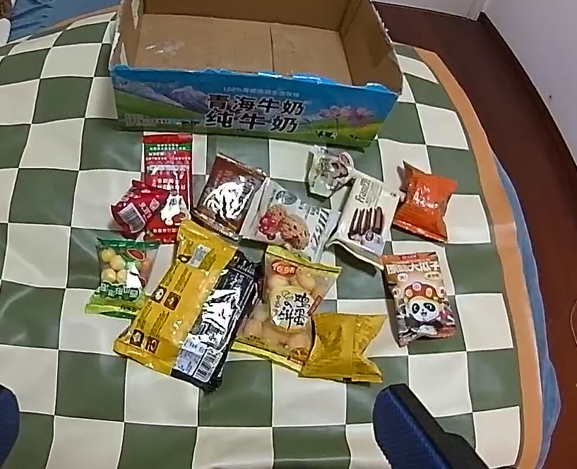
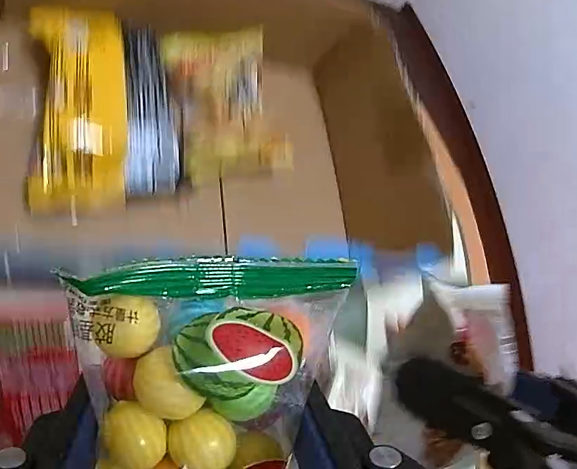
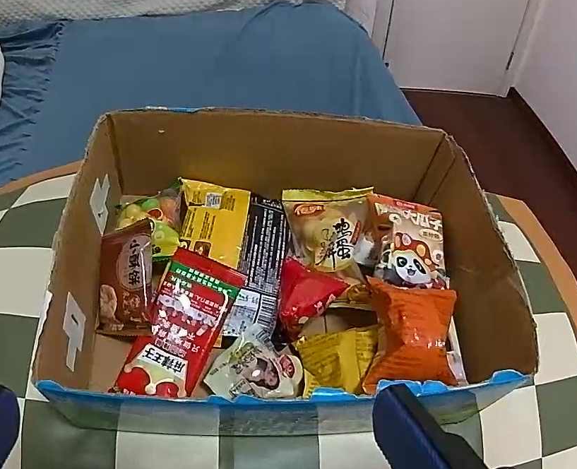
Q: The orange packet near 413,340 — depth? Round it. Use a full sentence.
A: The range from the camera to the orange packet near 413,340 is 28 centimetres.
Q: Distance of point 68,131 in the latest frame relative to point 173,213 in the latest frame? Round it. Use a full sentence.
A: As the crow flies, point 173,213 in the latest frame to point 68,131 in the latest frame is 76 centimetres.
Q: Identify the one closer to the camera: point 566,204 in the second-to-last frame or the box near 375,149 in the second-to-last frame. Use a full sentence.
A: Depth-wise, of point 566,204 in the second-to-last frame and the box near 375,149 in the second-to-last frame, the nearer is the box near 375,149 in the second-to-last frame.
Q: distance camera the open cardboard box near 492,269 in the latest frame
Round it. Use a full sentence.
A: Seen from the camera, the open cardboard box near 492,269 in the latest frame lies at a depth of 34 centimetres.
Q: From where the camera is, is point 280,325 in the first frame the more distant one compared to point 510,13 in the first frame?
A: no
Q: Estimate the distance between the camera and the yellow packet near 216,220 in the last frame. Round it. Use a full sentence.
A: In camera coordinates, the yellow packet near 216,220 in the last frame has a depth of 36 centimetres.
